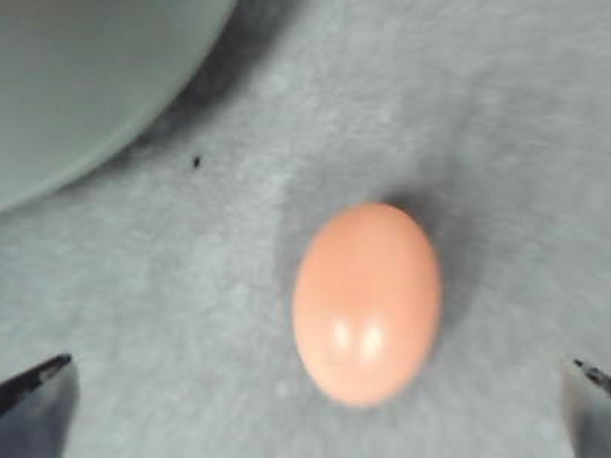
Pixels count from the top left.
1. Is the egg within 0.88 centimetres of the gripper's line of approach?
no
2. What forward advance puts the fingertips level with the egg? A rough figure will do. Spell it out.
six centimetres
